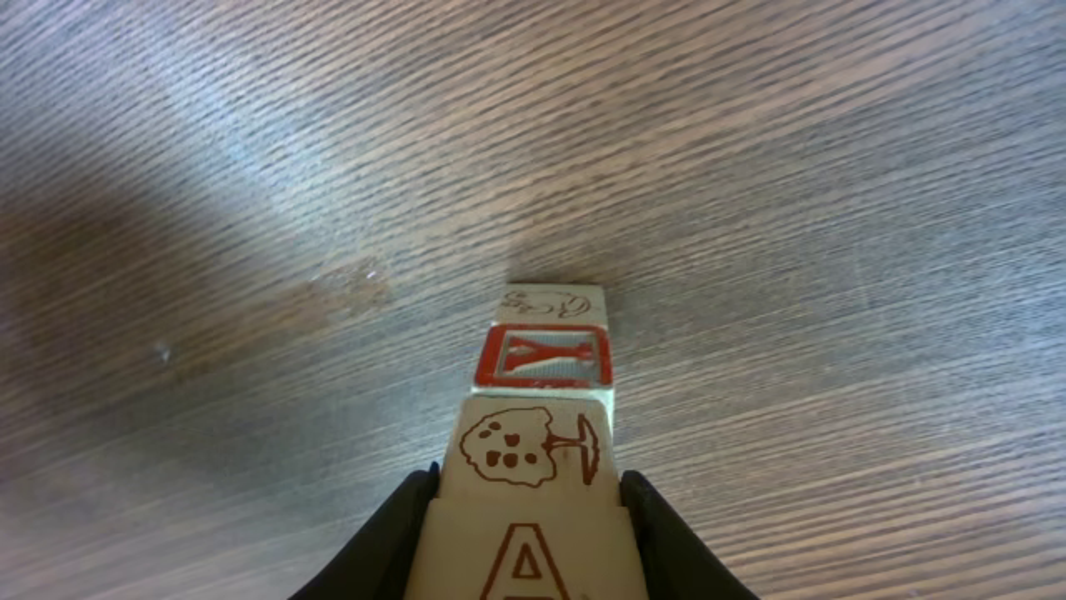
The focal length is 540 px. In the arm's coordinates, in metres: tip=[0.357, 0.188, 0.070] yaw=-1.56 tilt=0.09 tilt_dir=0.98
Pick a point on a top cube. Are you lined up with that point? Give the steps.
Top cube: at (538, 302)
Where the gripper would land: (547, 314)
Offset right in the picture ≈ -0.002 m
Offset up in the picture ≈ 0.011 m
Picture right, in the arm's axes = (cos(yaw), sin(yaw)) = (cos(-1.56), sin(-1.56)) = (0.011, -1.000)
Picture up, in the arm's axes = (-sin(yaw), cos(yaw)) = (1.000, 0.011)
Move = offset right * picture right + offset up * picture up = -0.002 * (0.011, -1.000) + 0.011 * (1.000, 0.011) = (0.011, 0.002) m
New position = tip + move = (0.357, 0.188) + (0.011, 0.002) = (0.368, 0.190) m
Length of the move = sqrt(0.011^2 + 0.002^2) = 0.011 m
Lined up (within 0.02 m)? 0.011 < 0.02, so yes
